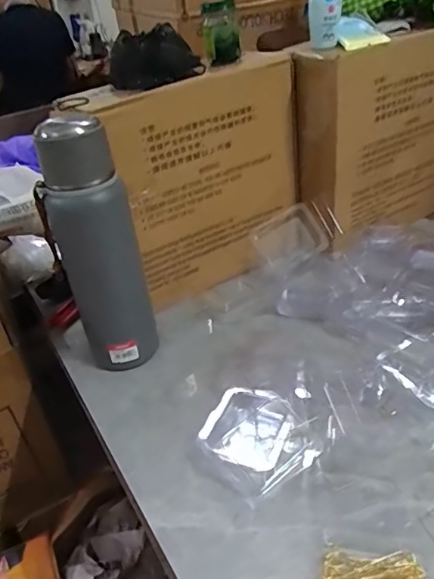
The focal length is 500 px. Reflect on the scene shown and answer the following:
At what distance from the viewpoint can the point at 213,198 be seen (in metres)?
0.67

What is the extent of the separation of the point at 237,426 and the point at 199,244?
0.28m

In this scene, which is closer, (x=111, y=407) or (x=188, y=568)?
(x=188, y=568)

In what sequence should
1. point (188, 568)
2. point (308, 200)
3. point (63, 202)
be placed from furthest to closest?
point (308, 200)
point (63, 202)
point (188, 568)

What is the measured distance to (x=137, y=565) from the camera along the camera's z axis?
28.54 inches

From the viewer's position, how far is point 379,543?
381 millimetres

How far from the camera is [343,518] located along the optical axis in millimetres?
402

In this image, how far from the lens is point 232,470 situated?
453mm

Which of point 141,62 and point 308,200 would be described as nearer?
point 141,62

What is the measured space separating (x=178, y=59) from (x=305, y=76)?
162 millimetres

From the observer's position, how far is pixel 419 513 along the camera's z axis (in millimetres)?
400

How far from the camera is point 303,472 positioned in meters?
0.44

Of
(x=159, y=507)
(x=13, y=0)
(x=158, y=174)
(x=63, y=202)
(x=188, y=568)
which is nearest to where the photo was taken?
(x=188, y=568)

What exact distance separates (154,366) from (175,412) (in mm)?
83

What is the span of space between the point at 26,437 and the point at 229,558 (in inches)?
28.89

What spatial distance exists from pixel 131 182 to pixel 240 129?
162 millimetres

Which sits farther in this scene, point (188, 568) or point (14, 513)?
point (14, 513)

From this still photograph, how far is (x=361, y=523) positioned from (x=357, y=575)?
0.178 feet

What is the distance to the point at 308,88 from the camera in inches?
26.14

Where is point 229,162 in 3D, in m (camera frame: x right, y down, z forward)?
(0.016, -0.164, 0.666)

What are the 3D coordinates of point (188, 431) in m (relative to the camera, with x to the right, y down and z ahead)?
(-0.029, 0.143, 0.499)

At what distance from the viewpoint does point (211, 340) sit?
0.62 m

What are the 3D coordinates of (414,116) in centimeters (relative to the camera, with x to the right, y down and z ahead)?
(27.6, -24.0, 72.6)
